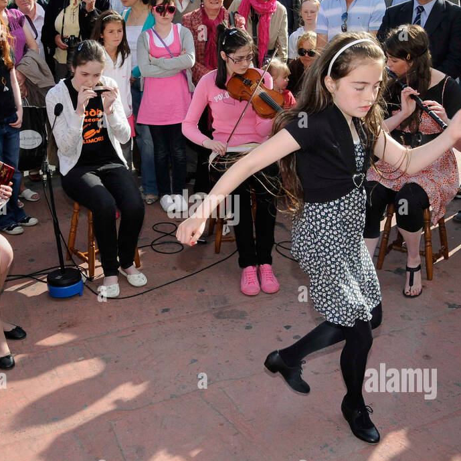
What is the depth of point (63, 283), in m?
4.344
